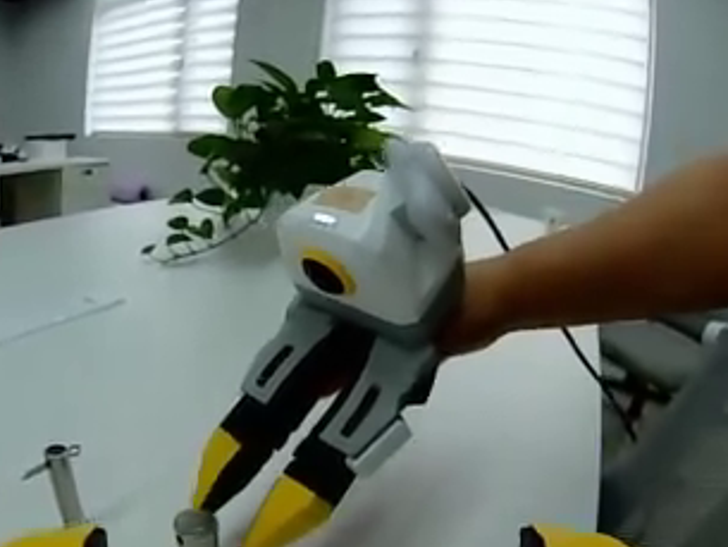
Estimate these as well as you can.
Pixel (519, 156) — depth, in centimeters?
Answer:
I'd estimate 232.3 centimeters.
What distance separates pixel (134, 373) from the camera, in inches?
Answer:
Pixel (134, 373) sits about 16.8 inches away.
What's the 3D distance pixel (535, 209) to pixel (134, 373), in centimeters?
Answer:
I'd say 217.1 centimeters.
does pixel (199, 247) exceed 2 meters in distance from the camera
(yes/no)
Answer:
No.
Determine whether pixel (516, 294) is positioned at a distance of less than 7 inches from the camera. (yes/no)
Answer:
No.
